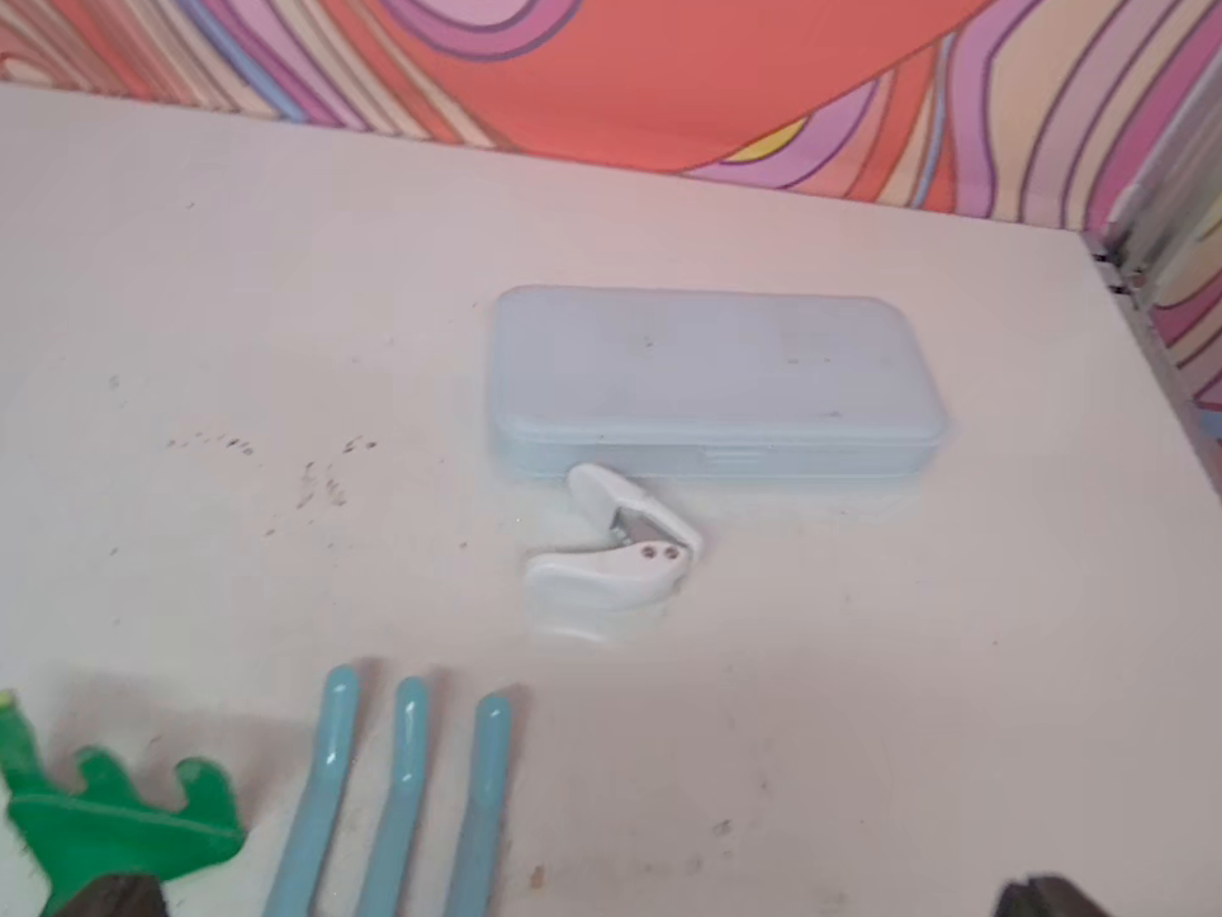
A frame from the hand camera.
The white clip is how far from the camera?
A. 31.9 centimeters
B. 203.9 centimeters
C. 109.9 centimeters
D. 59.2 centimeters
A. 31.9 centimeters
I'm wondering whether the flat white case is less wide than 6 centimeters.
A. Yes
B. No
B. No
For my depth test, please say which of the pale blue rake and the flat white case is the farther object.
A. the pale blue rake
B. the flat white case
B. the flat white case
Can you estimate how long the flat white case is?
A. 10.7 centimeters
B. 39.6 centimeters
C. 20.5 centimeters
C. 20.5 centimeters
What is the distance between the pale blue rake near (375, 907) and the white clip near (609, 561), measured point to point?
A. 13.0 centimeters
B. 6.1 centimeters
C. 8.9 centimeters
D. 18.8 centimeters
A. 13.0 centimeters
